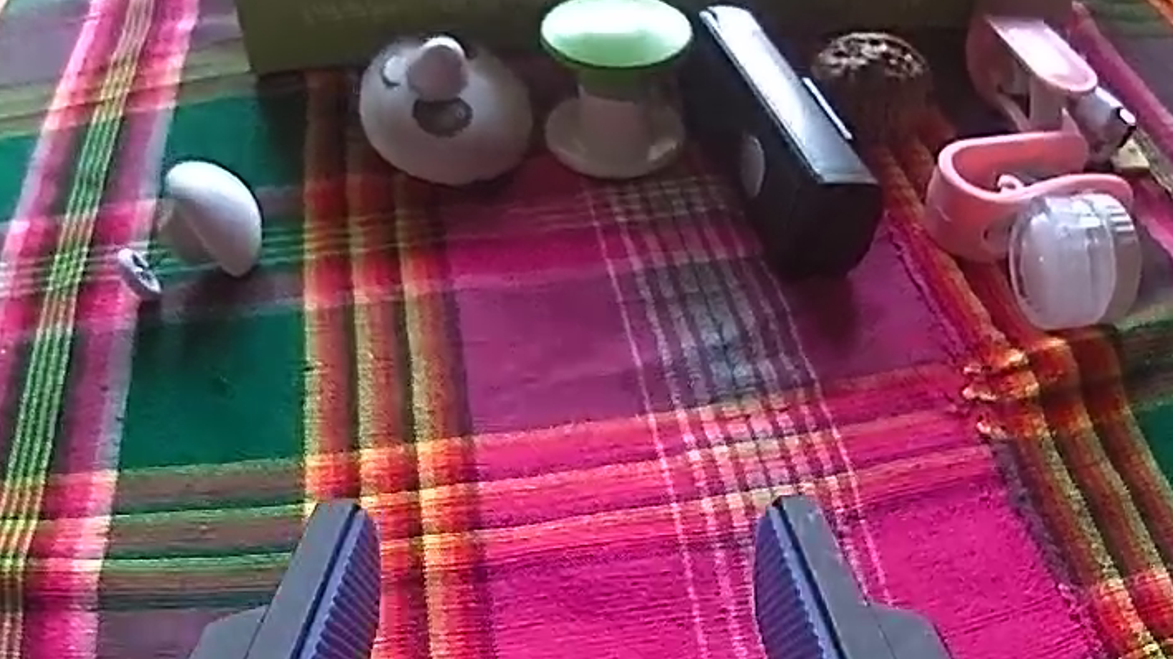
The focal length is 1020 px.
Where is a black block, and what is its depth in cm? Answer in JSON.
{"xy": [784, 168], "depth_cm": 19.7}
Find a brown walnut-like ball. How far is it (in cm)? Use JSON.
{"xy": [875, 68], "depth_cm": 22.4}
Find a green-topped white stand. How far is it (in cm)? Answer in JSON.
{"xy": [613, 68], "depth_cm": 21.0}
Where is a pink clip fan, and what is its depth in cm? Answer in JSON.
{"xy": [1016, 168], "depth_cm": 21.4}
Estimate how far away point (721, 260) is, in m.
0.211
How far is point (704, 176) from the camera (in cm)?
23.0
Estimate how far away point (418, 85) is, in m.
0.220
